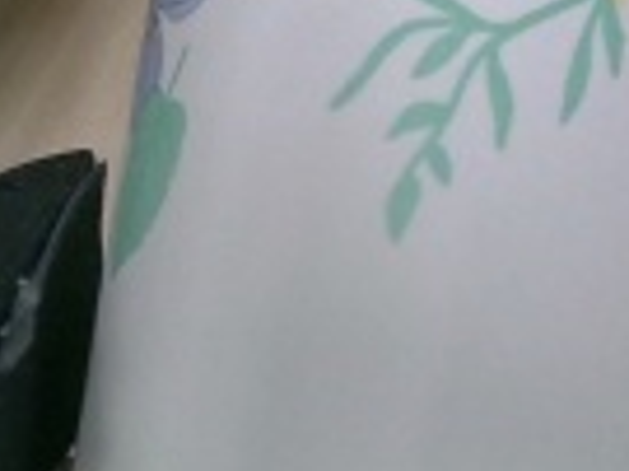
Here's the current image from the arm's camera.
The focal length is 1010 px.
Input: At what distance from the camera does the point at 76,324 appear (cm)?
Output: About 8.2 cm.
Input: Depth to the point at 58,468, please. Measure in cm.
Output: About 7.7 cm.
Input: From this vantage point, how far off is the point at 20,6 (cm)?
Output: About 19.6 cm.
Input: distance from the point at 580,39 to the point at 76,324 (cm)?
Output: About 4.6 cm.
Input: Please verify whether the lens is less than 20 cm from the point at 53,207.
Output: Yes.
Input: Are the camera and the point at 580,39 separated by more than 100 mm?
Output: No.
